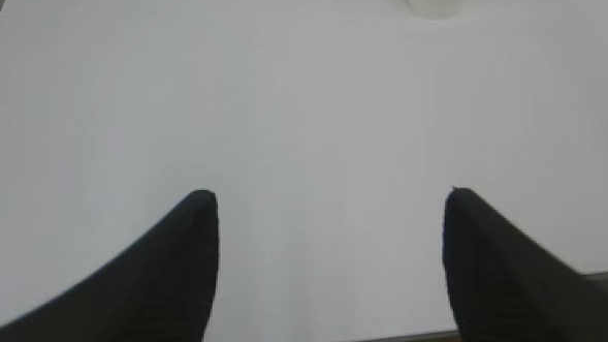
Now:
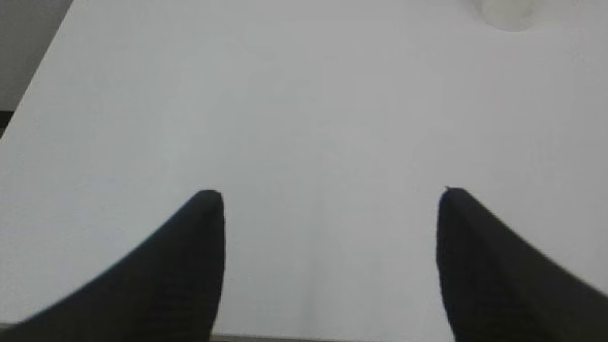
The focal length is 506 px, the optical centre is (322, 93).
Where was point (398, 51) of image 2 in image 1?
[335, 51]
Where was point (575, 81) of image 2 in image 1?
[503, 60]
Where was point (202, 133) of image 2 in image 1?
[147, 159]
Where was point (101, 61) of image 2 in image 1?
[28, 99]
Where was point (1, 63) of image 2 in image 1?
out of view
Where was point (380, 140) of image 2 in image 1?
[328, 141]
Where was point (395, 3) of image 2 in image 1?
[327, 5]
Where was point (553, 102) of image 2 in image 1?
[486, 83]
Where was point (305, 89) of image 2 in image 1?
[247, 100]
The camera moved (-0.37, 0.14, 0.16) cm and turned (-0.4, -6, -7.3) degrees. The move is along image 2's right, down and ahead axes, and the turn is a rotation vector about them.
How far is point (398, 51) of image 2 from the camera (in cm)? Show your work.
Match in image 1: (335, 51)
Lens distortion: small
Without the rotation = (335, 51) rotated by (0.4, 6, 7.3) degrees = (394, 52)
Shift in x = 394 - 398 = -4 px, too small to triangulate
Depth ≈ 47.9 cm
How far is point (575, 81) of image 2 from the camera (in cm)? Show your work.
Match in image 1: (503, 60)
Lens distortion: small
Without the rotation = (503, 60) rotated by (0.4, 6, 7.3) degrees = (568, 83)
Shift in x = 568 - 575 = -7 px, too small to triangulate
Depth ≈ 44.7 cm
